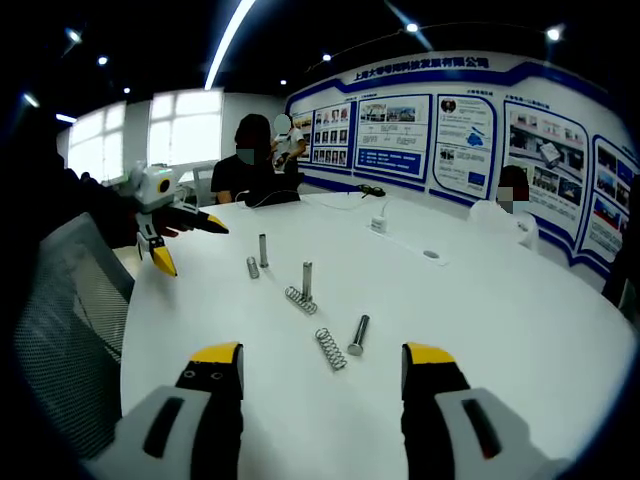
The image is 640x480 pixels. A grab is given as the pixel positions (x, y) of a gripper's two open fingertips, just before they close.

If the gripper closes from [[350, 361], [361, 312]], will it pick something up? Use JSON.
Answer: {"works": true}

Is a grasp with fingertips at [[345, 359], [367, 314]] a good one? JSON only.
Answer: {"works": true}

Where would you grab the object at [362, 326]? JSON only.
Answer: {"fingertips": [[346, 331], [373, 337]]}

